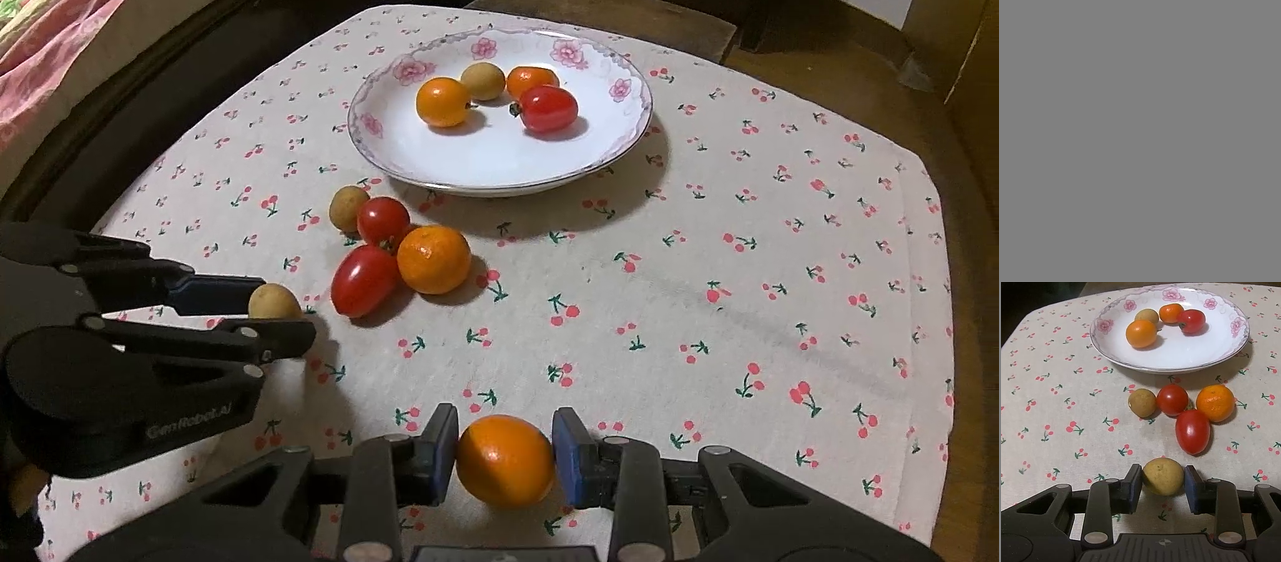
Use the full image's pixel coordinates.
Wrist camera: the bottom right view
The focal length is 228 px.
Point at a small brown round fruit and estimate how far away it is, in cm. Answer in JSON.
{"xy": [1163, 481], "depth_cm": 14.6}
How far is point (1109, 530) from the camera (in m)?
0.066
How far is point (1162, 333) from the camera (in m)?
0.279
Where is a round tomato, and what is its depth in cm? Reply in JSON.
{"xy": [1172, 399], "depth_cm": 19.8}
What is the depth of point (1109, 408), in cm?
22.3
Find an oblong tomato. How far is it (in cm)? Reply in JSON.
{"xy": [1192, 431], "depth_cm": 18.0}
